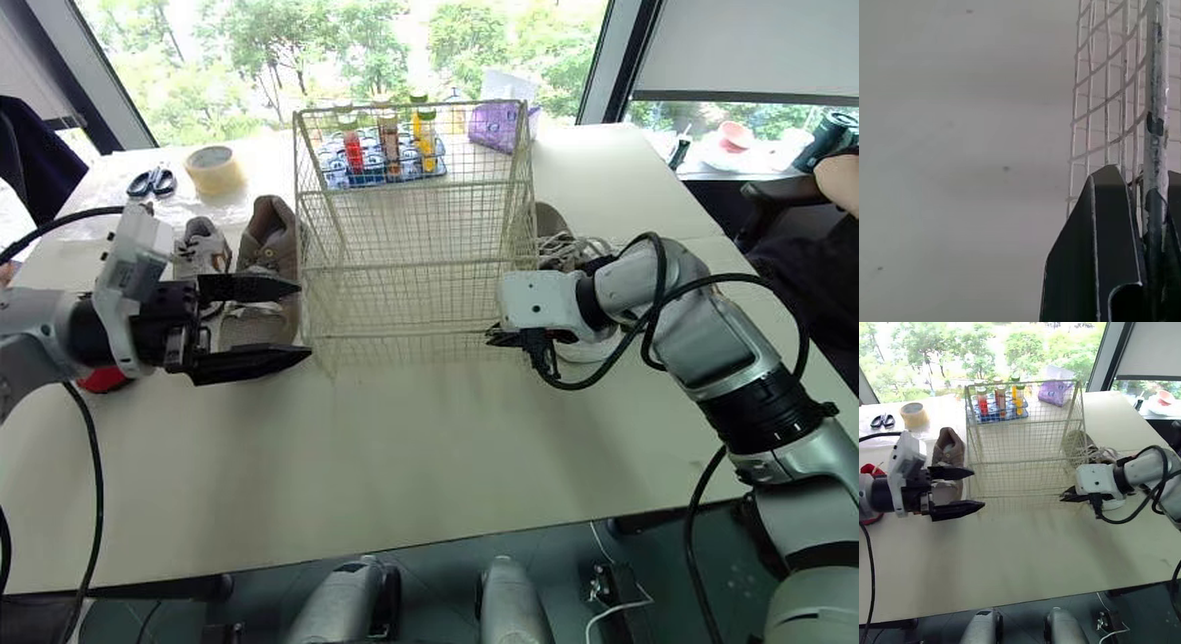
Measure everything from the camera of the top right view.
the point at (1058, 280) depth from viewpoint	6.5cm
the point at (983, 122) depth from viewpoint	17.5cm
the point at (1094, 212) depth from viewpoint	7.1cm
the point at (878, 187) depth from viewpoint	16.5cm
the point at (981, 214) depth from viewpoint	16.7cm
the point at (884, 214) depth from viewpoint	16.3cm
